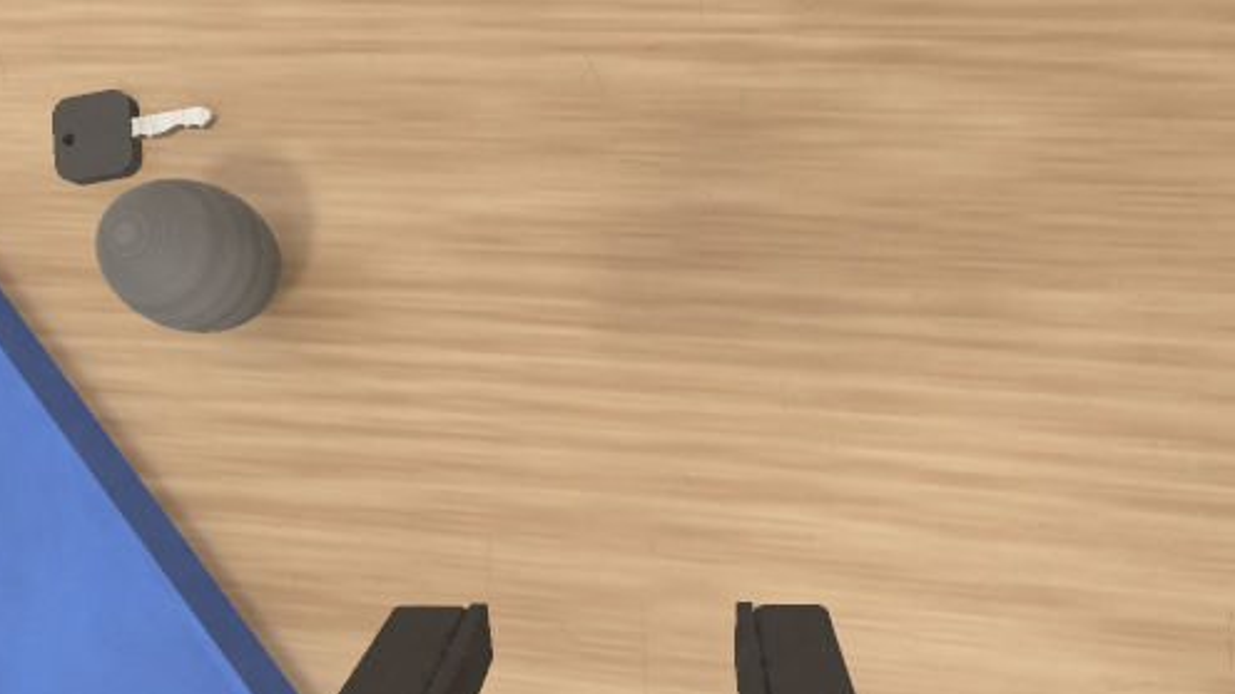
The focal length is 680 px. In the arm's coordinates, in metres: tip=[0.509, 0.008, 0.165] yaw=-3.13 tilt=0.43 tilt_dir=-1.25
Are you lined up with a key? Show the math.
Key: at (110, 135)
Going straight down, the gripper lands at: (685, 554)
Error right in the image ≈ -0.175 m
Error up in the image ≈ 0.122 m
Image right, in the arm's axes = (cos(yaw), sin(yaw)) = (cos(-3.13), sin(-3.13)) = (-1.000, -0.012)
Image up, in the arm's axes = (-sin(yaw), cos(yaw)) = (0.012, -1.000)
Move = error right · image right + error up · image up = -0.175 · (-1.000, -0.012) + 0.122 · (0.012, -1.000) = (0.176, -0.120) m
Goal = tip + move = (0.509, 0.008) + (0.176, -0.120) = (0.685, -0.112) m
Length of the move = √(0.176² + (-0.120)²) = 0.213 m
Lined up (within 0.02 m)? 0.213 ≥ 0.02, so no
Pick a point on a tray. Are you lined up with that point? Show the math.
Tray: at (46, 633)
Going straight down, the gripper lands at: (685, 554)
Error right in the image ≈ -0.189 m
Error up in the image ≈ -0.027 m
Image right, in the arm's axes = (cos(yaw), sin(yaw)) = (cos(-3.13), sin(-3.13)) = (-1.000, -0.012)
Image up, in the arm's axes = (-sin(yaw), cos(yaw)) = (0.012, -1.000)
Move = error right · image right + error up · image up = -0.189 · (-1.000, -0.012) + (-0.027) · (0.012, -1.000) = (0.189, 0.029) m
Goal = tip + move = (0.509, 0.008) + (0.189, 0.029) = (0.698, 0.037) m
Length of the move = √(0.189² + 0.029²) = 0.191 m
Lined up (within 0.02 m)? 0.191 ≥ 0.02, so no
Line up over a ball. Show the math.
Ball: at (187, 254)
Going straight down, the gripper lands at: (685, 554)
Error right in the image ≈ -0.118 m
Error up in the image ≈ 0.074 m
Image right, in the arm's axes = (cos(yaw), sin(yaw)) = (cos(-3.13), sin(-3.13)) = (-1.000, -0.012)
Image up, in the arm's axes = (-sin(yaw), cos(yaw)) = (0.012, -1.000)
Move = error right · image right + error up · image up = -0.118 · (-1.000, -0.012) + 0.074 · (0.012, -1.000) = (0.119, -0.073) m
Goal = tip + move = (0.509, 0.008) + (0.119, -0.073) = (0.628, -0.065) m
Length of the move = √(0.119² + (-0.073)²) = 0.140 m
Already lined up (within 0.02 m)? 0.140 ≥ 0.02, so no
